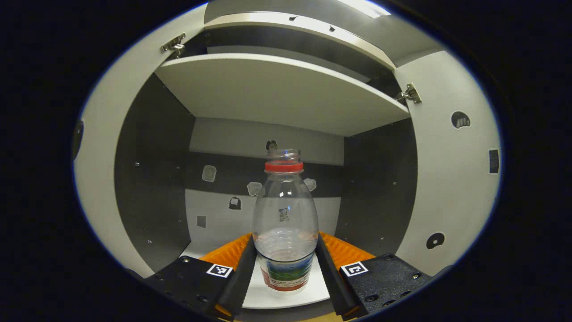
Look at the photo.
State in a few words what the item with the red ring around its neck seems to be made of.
Clear plastic
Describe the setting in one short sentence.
The view is of an open cabinet with pale and dark grey panels.
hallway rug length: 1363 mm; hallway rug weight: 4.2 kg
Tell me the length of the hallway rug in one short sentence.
The hallway rug is 1363 mm long.
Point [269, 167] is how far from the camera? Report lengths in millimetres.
104
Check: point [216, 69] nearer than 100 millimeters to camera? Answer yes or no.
No
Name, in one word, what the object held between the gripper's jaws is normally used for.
Drinking
